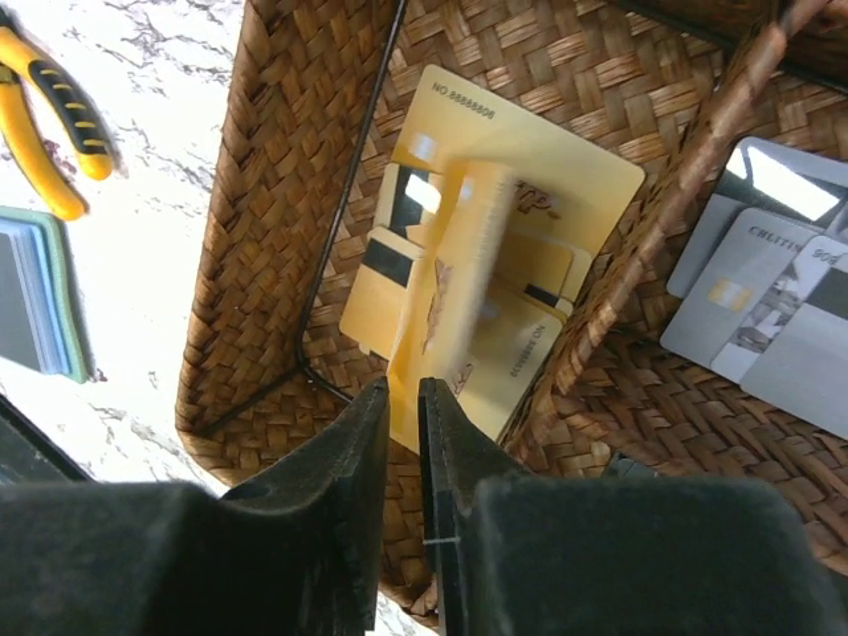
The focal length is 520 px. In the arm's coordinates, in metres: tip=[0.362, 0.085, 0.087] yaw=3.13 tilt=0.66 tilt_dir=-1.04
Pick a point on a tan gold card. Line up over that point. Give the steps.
Tan gold card: pixel (455, 118)
Going straight down, the gripper lands at: (459, 338)
Gap right in the image ≈ -0.009 m
Gap up in the image ≈ 0.076 m
Image right, in the arm's axes = (cos(yaw), sin(yaw)) = (cos(3.13), sin(3.13)) = (-1.000, 0.012)
Image up, in the arm's axes = (-sin(yaw), cos(yaw)) = (-0.012, -1.000)
Move = gap right * image right + gap up * image up = -0.009 * (-1.000, 0.012) + 0.076 * (-0.012, -1.000) = (0.008, -0.076) m
New position = tip + move = (0.362, 0.085) + (0.008, -0.076) = (0.370, 0.009) m
Length of the move = sqrt(0.008^2 + (-0.076)^2) = 0.076 m
Lined up before moving (within 0.02 m)? 0.076 >= 0.02, so no
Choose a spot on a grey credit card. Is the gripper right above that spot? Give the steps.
Grey credit card: pixel (787, 182)
Going straight down, the gripper lands at: (459, 338)
Gap right in the image ≈ 0.097 m
Gap up in the image ≈ 0.055 m
Image right, in the arm's axes = (cos(yaw), sin(yaw)) = (cos(3.13), sin(3.13)) = (-1.000, 0.012)
Image up, in the arm's axes = (-sin(yaw), cos(yaw)) = (-0.012, -1.000)
Move = gap right * image right + gap up * image up = 0.097 * (-1.000, 0.012) + 0.055 * (-0.012, -1.000) = (-0.098, -0.054) m
New position = tip + move = (0.362, 0.085) + (-0.098, -0.054) = (0.264, 0.031) m
Length of the move = sqrt((-0.098)^2 + (-0.054)^2) = 0.112 m
Lined up (within 0.02 m)? 0.112 >= 0.02, so no
